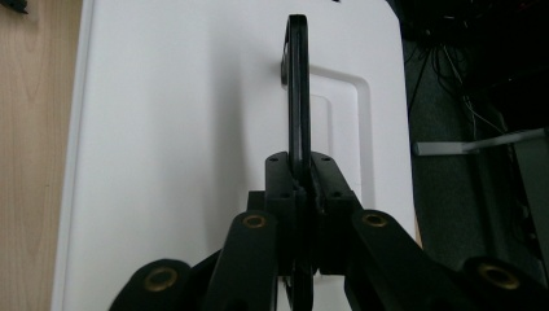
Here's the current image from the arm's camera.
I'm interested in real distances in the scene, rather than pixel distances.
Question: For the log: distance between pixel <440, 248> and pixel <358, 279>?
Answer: It comes to 1.57m.

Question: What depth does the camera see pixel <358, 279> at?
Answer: About 0.07m from the camera.

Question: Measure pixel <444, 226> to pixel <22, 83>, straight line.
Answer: That's roughly 1.63m.

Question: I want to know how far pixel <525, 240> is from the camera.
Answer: Maybe 1.60m.

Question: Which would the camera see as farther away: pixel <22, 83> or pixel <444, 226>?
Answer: It's pixel <444, 226>.

